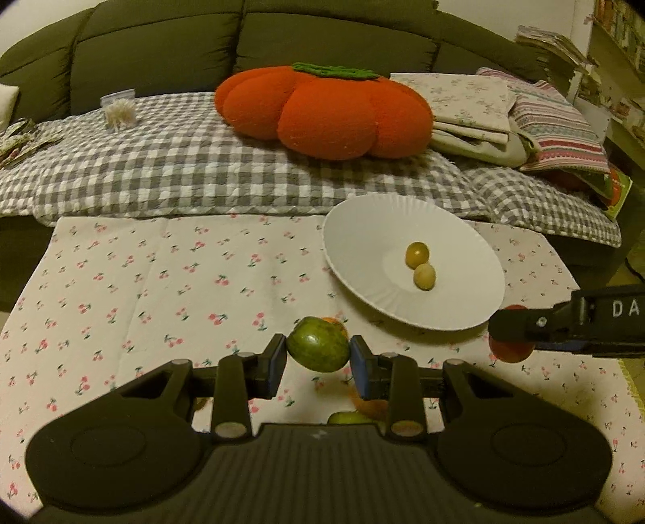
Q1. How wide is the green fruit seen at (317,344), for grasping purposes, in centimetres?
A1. Best guess: 3.1 cm.

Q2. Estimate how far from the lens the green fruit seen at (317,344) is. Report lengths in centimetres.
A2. 14.2 cm.

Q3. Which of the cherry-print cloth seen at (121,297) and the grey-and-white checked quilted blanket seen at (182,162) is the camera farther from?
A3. That would be the grey-and-white checked quilted blanket.

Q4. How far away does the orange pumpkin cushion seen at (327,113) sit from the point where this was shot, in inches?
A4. The depth is 13.1 in.

